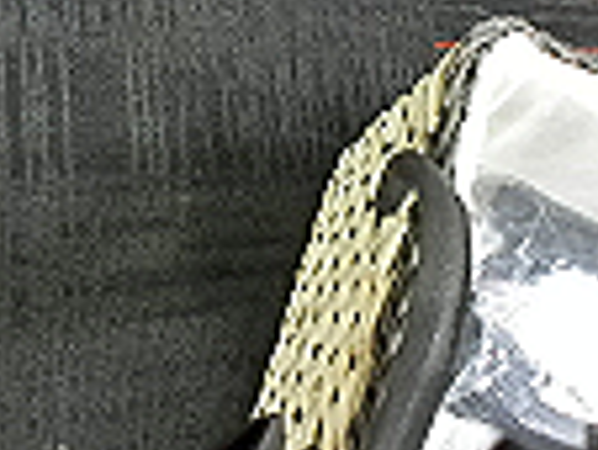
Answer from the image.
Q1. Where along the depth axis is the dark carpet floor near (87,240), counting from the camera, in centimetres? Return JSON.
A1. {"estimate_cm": 30.4}

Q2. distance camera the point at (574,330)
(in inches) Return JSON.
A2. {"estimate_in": 11.1}

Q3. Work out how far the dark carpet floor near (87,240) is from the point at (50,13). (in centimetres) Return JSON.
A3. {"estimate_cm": 15.1}

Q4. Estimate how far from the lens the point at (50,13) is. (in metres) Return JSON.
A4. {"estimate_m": 0.324}

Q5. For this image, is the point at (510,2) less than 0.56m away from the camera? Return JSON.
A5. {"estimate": true}

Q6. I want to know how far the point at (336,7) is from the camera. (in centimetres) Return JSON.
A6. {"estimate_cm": 37.5}

